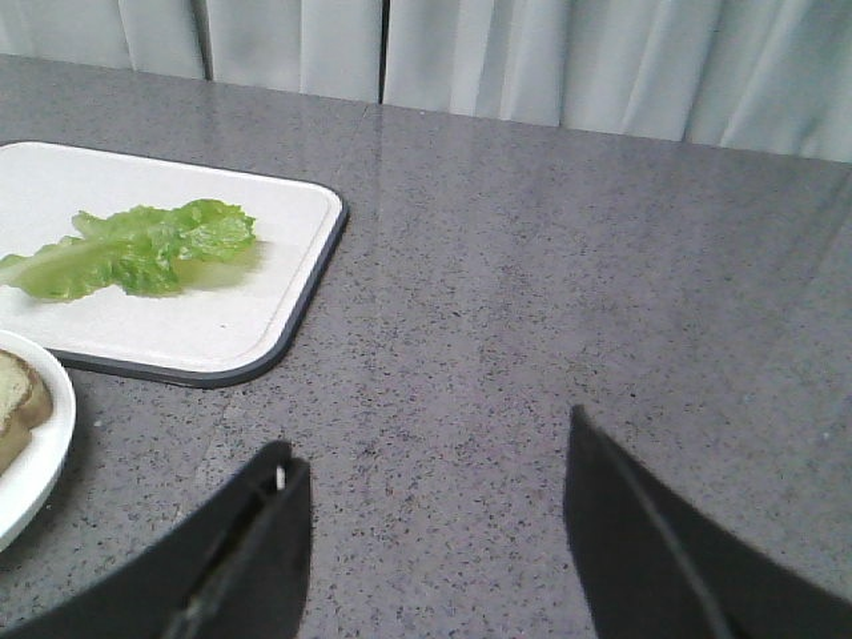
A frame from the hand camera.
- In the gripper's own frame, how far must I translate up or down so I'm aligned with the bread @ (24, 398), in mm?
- 91 millimetres down
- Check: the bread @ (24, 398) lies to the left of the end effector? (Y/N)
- Y
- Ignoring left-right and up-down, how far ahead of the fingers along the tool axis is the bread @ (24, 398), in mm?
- 197 millimetres
